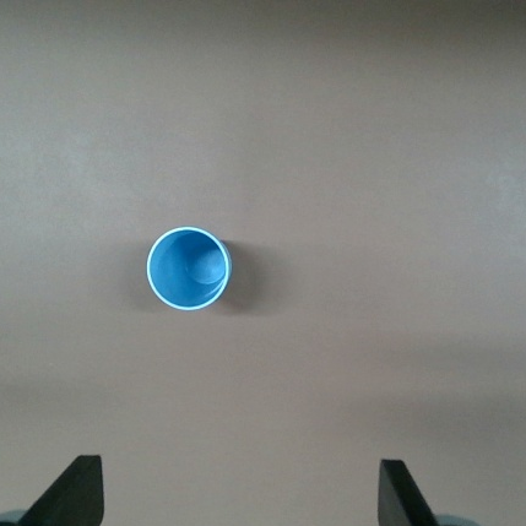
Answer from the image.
Input: In the end effector's frame, what displacement reaches the light-blue cup near (190, 266)? Reply in plain English.
Output: The fingertips need to go 85 mm to the left, 48 mm up and 399 mm forward.
